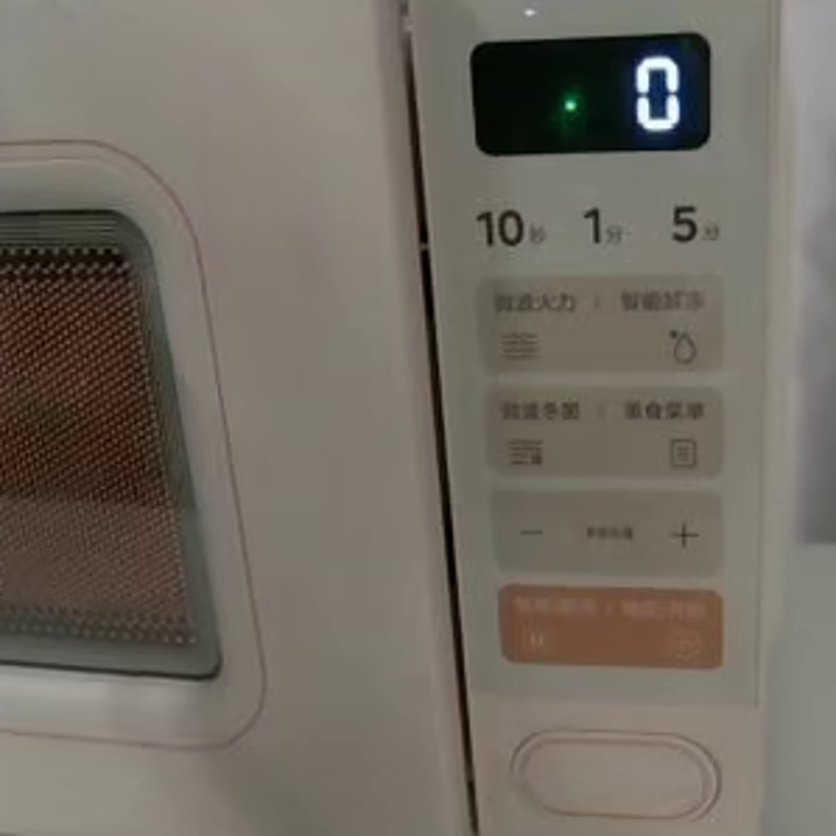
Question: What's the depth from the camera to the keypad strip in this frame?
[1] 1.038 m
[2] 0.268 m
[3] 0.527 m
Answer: [2] 0.268 m

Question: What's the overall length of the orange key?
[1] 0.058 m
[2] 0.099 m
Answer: [1] 0.058 m

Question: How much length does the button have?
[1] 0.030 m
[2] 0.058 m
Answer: [2] 0.058 m

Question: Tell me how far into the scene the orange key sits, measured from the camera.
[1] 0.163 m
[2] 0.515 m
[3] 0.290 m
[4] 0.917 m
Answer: [3] 0.290 m

